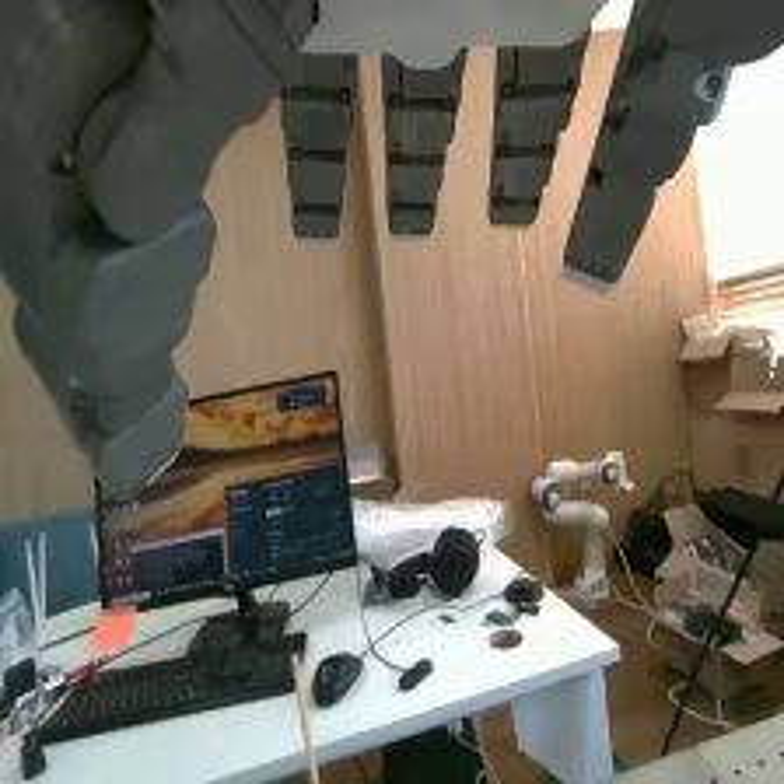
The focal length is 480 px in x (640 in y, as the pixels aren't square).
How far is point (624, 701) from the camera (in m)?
1.846
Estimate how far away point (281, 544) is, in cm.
99.6
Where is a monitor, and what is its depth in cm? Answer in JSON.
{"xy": [257, 495], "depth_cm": 100.6}
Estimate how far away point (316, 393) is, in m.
1.032
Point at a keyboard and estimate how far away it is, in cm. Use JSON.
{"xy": [110, 701], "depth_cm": 82.0}
